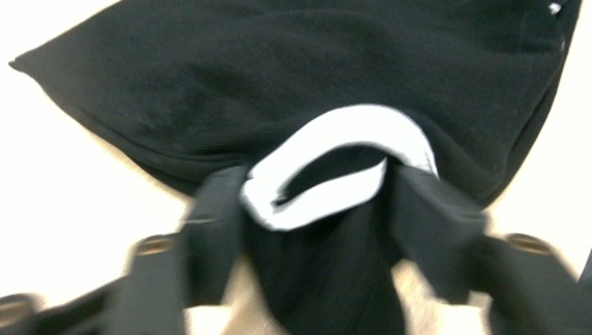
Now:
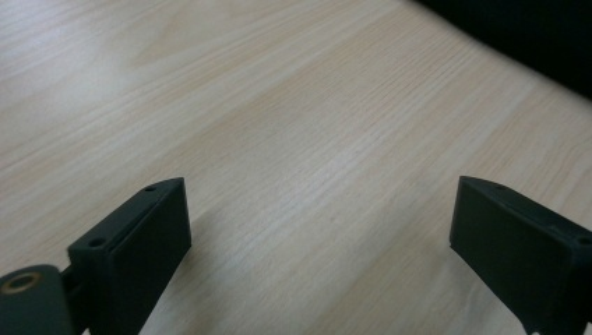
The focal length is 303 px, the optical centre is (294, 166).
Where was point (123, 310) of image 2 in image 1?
on the gripper
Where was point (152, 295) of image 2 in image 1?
on the gripper
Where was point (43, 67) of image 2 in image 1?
out of view
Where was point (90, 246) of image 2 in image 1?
on the gripper
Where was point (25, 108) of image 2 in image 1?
out of view
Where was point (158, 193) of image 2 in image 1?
on the gripper
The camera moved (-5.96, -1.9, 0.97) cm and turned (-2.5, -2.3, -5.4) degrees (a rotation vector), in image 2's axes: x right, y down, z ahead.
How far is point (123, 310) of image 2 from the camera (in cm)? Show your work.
Same point in image 1: it moves with the camera, so can't triangulate
Depth: about 5.9 cm
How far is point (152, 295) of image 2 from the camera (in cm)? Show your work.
Same point in image 1: it moves with the camera, so can't triangulate
Depth: about 7.0 cm
